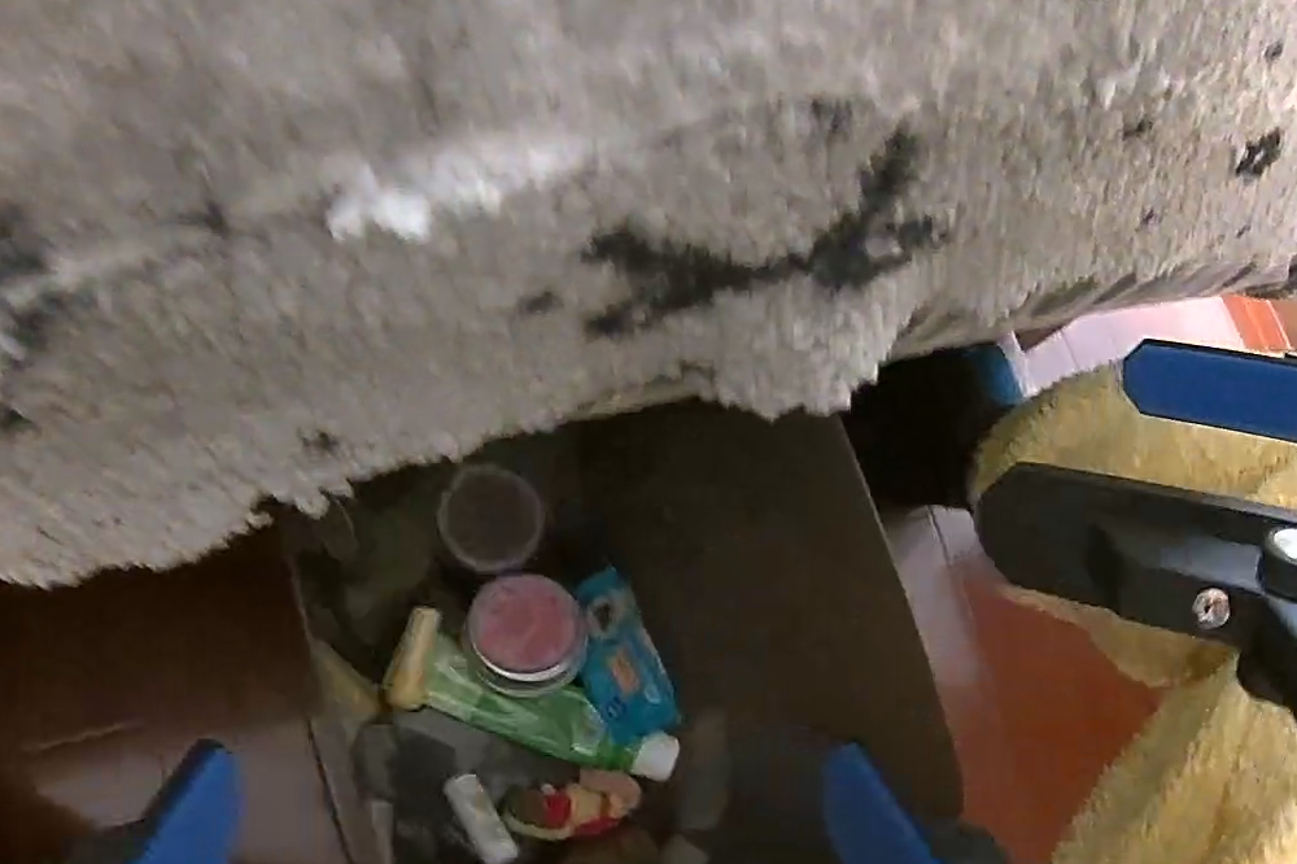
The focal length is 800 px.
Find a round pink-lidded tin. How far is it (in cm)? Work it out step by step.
Pixel: (527, 633)
Edge pixels: (464, 631), (585, 631)
Apparent size = 585 − 464 = 121 px
Real size ≈ 6.5 cm
Distance from the camera = focal length × real size / apparent size = 800 × 6.5 / 121 = 43.0 cm
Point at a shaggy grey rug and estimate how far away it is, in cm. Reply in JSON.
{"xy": [410, 86], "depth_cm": 9.0}
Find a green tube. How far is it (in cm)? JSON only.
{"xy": [507, 705], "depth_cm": 42.7}
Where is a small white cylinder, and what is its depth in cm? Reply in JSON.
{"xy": [481, 819], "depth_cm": 40.1}
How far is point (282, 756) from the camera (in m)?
0.428
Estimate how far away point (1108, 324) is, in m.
0.635
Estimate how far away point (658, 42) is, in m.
0.095
